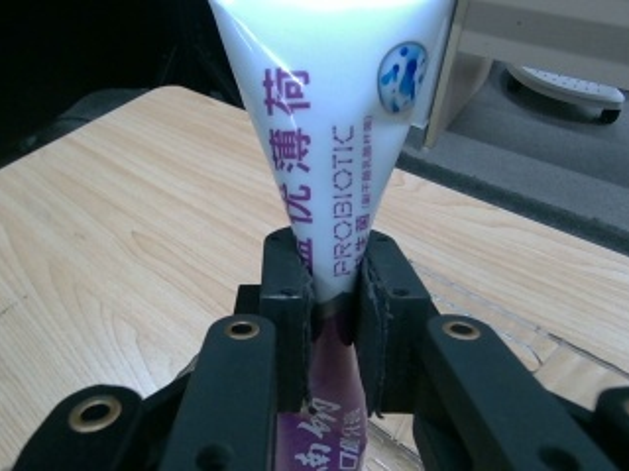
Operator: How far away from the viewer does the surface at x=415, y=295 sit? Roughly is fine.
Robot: 8cm
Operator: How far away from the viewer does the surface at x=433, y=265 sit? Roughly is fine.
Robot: 30cm
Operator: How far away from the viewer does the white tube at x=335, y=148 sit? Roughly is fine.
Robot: 7cm
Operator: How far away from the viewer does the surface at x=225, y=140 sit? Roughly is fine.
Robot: 40cm
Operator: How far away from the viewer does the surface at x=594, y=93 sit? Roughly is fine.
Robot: 144cm
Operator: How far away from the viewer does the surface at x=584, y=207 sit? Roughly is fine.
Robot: 121cm
